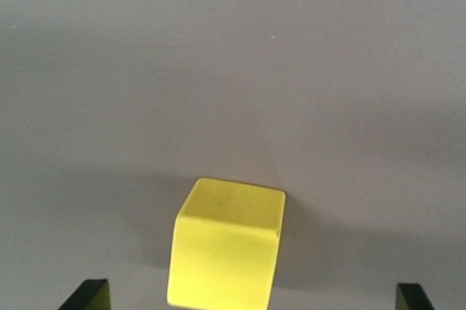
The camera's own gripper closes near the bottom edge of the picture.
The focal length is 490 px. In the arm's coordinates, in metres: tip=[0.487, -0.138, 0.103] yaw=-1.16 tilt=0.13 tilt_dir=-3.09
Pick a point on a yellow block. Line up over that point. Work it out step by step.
Yellow block: pixel (229, 222)
Spot straight below the gripper: (277, 178)
Gap right in the picture ≈ -0.019 m
Gap up in the picture ≈ -0.005 m
Picture right, in the arm's axes = (cos(yaw), sin(yaw)) = (cos(-1.16), sin(-1.16)) = (0.399, -0.917)
Picture up, in the arm's axes = (-sin(yaw), cos(yaw)) = (0.917, 0.399)
Move = gap right * picture right + gap up * picture up = -0.019 * (0.399, -0.917) + (-0.005) * (0.917, 0.399) = (-0.012, 0.015) m
Goal = tip + move = (0.487, -0.138) + (-0.012, 0.015) = (0.475, -0.123) m
Distance to move = sqrt((-0.012)^2 + 0.015^2) = 0.019 m
Lined up to begin with (within 0.02 m)? 0.019 < 0.02, so yes
